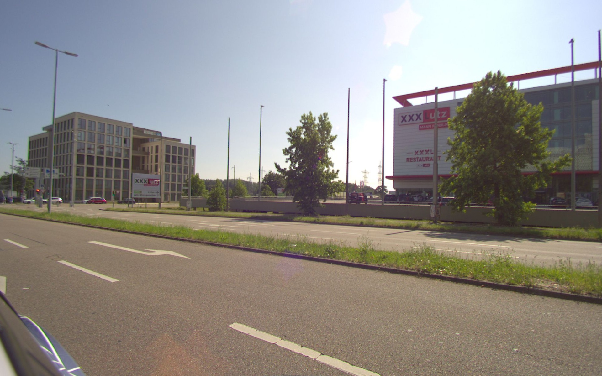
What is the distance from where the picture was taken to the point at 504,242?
42.5 feet

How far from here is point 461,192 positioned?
21035 millimetres

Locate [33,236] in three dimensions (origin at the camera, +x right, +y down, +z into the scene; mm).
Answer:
(-10118, 1860, 12047)

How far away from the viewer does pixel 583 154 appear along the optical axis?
62.2m

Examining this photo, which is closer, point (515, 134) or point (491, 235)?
point (491, 235)

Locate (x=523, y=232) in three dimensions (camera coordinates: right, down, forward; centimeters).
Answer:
(1154, 227, 1588)

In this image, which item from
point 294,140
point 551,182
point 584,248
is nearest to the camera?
point 584,248

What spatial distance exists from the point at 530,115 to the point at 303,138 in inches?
659

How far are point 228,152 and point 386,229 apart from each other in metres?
24.1

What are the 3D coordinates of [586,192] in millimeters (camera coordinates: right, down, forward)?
(50203, 917, 54119)

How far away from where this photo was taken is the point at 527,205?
70.5ft

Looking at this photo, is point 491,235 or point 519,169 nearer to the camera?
point 491,235

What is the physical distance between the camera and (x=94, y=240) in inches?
424

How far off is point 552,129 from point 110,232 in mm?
24679

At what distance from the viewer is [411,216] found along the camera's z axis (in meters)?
30.2

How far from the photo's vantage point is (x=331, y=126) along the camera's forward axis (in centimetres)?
3098

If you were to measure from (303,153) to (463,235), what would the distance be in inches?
629

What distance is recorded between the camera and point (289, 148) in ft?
104

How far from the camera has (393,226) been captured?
19924 mm

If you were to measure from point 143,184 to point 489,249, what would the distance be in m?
57.3

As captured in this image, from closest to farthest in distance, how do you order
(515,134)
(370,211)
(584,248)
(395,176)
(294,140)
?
(584,248), (515,134), (294,140), (370,211), (395,176)

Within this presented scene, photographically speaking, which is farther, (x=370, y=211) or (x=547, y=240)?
(x=370, y=211)

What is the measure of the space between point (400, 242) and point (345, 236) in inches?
114
